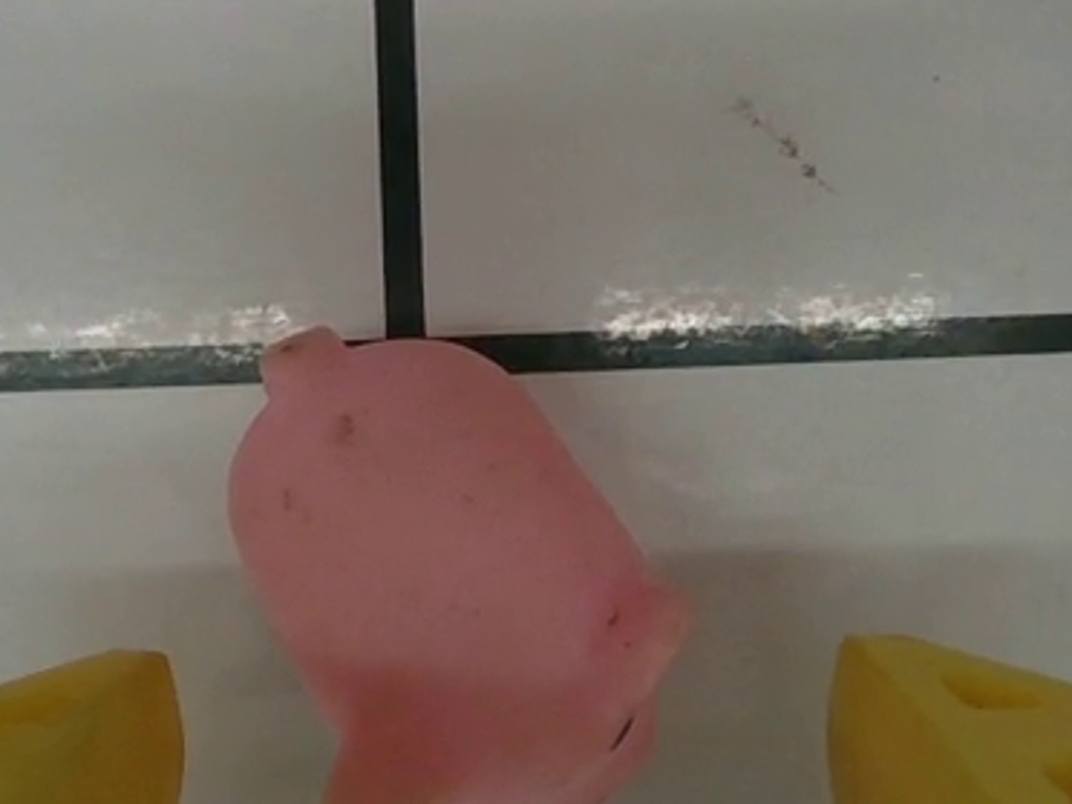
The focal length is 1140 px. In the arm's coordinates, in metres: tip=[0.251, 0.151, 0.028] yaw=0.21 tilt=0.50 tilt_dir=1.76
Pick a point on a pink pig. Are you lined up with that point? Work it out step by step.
Pink pig: pixel (479, 626)
Where the gripper would land: (500, 705)
Offset right in the image ≈ -0.001 m
Offset up in the image ≈ 0.007 m
Image right, in the arm's axes = (cos(yaw), sin(yaw)) = (cos(0.21), sin(0.21)) = (0.978, 0.208)
Image up, in the arm's axes = (-sin(yaw), cos(yaw)) = (-0.208, 0.978)
Move = offset right × image right + offset up × image up = -0.001 × (0.978, 0.208) + 0.007 × (-0.208, 0.978) = (-0.002, 0.007) m
New position = tip + move = (0.251, 0.151) + (-0.002, 0.007) = (0.249, 0.158) m
Length of the move = √((-0.002)² + 0.007²) = 0.007 m
Lined up (within 0.02 m)? 0.007 < 0.02, so yes
